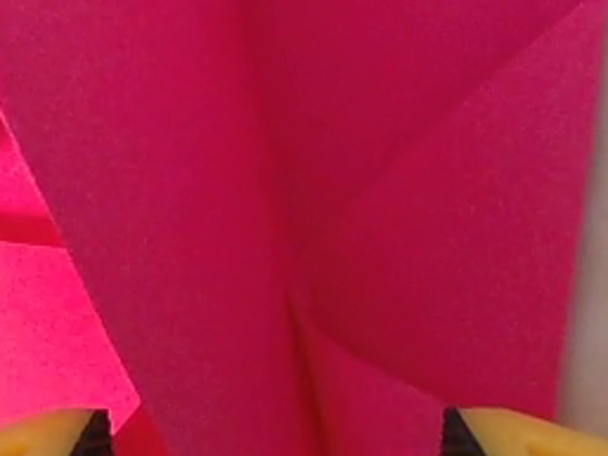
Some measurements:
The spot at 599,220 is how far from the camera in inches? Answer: 3.8 inches
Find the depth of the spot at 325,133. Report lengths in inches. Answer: 4.1 inches
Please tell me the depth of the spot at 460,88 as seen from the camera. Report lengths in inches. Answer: 3.8 inches
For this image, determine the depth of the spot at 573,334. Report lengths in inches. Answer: 4.0 inches
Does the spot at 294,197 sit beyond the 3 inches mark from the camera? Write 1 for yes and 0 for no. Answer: 1
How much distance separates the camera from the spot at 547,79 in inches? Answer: 3.7 inches
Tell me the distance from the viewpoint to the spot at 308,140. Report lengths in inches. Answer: 4.2 inches
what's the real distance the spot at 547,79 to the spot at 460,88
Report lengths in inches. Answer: 0.3 inches
